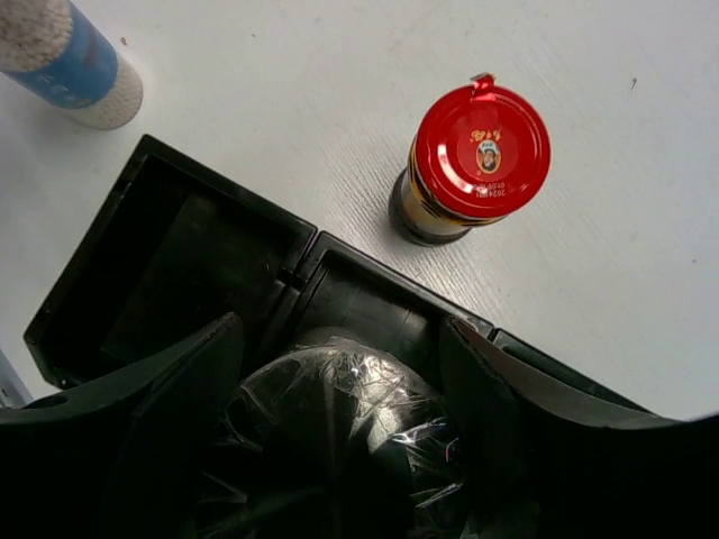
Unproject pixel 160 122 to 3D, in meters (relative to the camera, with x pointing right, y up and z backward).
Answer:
(-0.156, 0.119, -0.340)

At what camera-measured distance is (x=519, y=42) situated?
1.150 ft

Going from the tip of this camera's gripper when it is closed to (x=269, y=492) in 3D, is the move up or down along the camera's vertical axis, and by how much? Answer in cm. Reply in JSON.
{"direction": "down", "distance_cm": 3.6}

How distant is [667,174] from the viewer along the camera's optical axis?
34.9 centimetres

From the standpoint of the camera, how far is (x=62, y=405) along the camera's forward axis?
0.232 feet

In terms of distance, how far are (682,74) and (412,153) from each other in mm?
287

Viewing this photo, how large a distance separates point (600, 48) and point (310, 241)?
0.958 ft

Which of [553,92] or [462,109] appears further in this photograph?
[553,92]

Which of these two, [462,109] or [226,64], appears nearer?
[462,109]

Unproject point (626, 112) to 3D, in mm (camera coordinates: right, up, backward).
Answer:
(215, 132, -351)

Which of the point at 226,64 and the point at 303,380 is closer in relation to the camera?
the point at 303,380

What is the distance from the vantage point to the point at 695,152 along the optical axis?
0.351m

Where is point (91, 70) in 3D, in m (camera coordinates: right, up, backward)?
(-0.170, 0.131, -0.276)

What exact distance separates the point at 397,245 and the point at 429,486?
247mm

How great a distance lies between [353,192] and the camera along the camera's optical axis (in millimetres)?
342

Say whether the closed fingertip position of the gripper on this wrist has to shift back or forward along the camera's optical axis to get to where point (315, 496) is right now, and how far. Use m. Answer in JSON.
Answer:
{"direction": "back", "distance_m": 0.044}

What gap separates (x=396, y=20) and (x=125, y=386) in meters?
0.356

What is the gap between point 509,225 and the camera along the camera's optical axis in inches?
13.57

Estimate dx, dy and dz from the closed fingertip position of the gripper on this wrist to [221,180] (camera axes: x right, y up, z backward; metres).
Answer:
(-0.076, 0.074, -0.112)

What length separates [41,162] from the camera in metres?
0.336

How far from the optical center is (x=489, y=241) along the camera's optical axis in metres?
0.344

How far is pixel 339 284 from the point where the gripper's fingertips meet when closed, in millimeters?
181

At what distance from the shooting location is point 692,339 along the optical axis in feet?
1.132

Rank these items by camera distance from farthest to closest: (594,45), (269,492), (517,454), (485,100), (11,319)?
(594,45) → (11,319) → (485,100) → (269,492) → (517,454)

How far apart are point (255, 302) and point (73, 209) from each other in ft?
0.522

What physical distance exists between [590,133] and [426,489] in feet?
1.112

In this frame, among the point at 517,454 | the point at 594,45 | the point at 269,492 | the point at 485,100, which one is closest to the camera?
the point at 517,454
